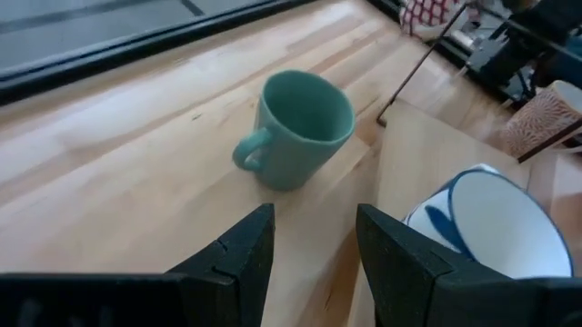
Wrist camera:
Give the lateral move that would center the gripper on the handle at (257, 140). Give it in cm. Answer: left: 3.9
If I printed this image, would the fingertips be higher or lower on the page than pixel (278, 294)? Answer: higher
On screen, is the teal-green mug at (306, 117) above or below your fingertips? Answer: above
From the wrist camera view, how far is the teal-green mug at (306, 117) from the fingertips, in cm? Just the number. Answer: 22.1
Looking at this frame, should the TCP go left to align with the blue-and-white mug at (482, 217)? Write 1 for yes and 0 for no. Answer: 0
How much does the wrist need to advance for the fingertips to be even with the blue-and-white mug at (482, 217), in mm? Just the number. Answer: 62
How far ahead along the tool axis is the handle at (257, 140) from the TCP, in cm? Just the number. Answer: 13.6
